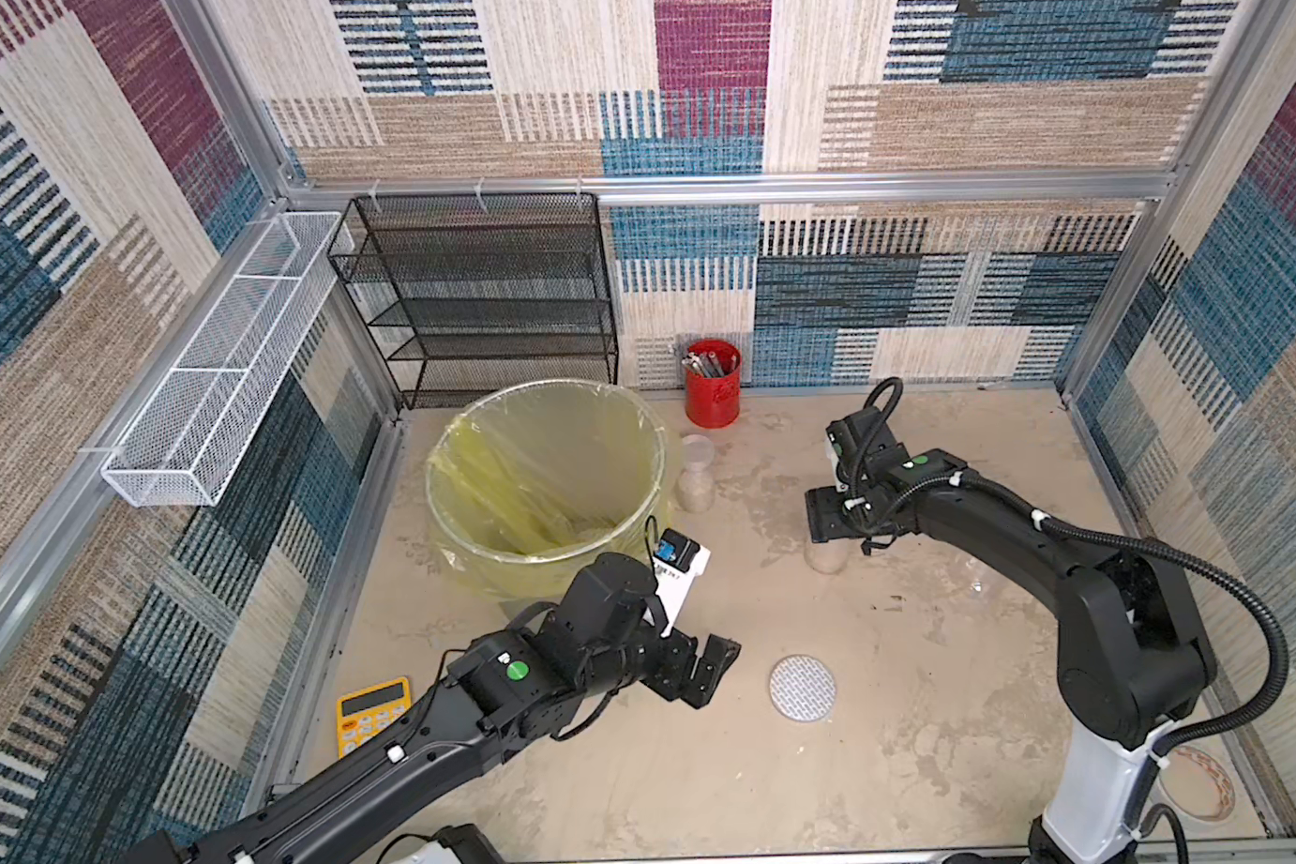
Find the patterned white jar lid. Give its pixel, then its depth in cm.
(802, 688), 89.3 cm
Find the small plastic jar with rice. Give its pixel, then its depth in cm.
(694, 489), 104.2 cm
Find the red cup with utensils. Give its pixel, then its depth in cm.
(712, 367), 105.8 cm
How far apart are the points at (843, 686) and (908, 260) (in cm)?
63.3
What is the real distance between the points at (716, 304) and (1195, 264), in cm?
66.7
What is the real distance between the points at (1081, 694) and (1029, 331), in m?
0.813
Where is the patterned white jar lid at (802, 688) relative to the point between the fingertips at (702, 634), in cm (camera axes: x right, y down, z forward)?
12.4, 10.0, 13.5
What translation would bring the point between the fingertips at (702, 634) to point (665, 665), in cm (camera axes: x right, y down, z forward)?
-3.4, 0.5, -9.8
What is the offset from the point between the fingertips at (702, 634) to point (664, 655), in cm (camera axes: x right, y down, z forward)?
-3.5, -0.5, -9.9
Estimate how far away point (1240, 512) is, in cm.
88.9
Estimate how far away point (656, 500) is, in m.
0.752
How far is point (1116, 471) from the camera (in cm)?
115.6
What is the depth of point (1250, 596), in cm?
45.2
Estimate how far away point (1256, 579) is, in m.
0.867
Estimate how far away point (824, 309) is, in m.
1.149
